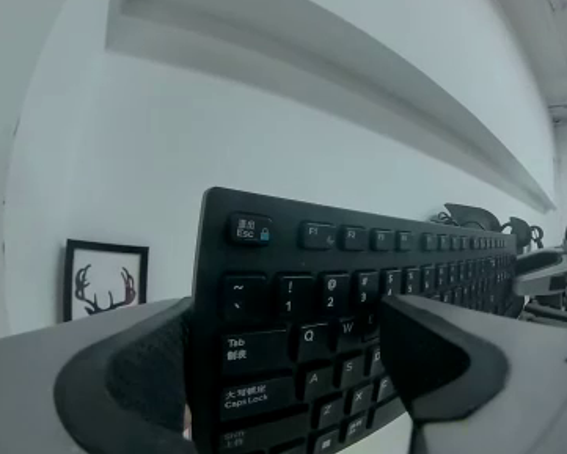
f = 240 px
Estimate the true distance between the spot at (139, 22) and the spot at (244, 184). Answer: 0.422 m
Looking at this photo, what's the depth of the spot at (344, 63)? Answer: 0.532 m
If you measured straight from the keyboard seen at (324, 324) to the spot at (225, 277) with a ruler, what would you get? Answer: 0.051 m
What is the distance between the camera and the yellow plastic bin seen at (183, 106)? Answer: not found
